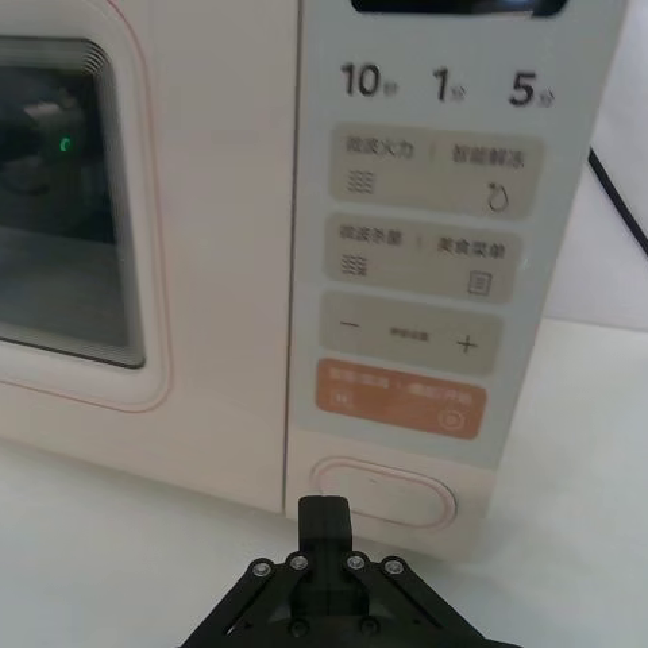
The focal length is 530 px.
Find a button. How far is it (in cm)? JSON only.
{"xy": [386, 493], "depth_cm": 21.0}
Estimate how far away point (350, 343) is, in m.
0.184
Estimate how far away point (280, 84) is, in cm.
15.4
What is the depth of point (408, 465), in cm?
20.1
